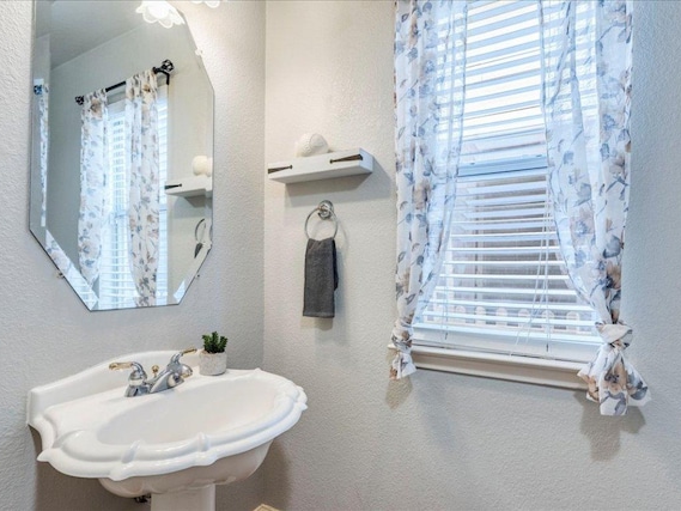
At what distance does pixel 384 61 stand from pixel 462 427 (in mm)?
1427

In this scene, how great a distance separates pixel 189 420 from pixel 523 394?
1079mm

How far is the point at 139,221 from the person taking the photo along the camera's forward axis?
1237 mm

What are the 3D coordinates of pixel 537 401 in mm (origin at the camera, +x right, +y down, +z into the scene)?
(649, 479, 1157)

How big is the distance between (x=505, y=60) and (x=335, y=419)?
5.01 ft

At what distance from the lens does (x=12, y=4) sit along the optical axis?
3.11 ft

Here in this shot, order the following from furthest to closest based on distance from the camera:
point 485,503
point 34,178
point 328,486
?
point 328,486 > point 485,503 > point 34,178

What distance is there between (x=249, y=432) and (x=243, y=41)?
62.8 inches

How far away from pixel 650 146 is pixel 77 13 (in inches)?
69.1

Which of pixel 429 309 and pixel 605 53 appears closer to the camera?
pixel 605 53

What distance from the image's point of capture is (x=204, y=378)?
124 centimetres

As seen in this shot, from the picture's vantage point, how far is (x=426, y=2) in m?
1.28

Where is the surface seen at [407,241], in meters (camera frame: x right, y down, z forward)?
(0.25, -0.05, 1.31)

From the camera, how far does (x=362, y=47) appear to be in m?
1.48

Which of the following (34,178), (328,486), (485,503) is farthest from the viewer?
(328,486)

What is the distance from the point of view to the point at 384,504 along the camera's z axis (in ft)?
4.59

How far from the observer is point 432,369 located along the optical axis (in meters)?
1.31

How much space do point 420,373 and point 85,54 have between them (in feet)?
5.01

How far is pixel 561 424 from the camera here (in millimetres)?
1123

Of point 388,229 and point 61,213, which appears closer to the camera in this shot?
point 61,213

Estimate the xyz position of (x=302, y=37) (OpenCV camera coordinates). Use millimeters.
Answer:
(-173, -991, 1635)

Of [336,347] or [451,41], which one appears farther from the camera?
[336,347]

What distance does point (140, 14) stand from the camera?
1.26 metres
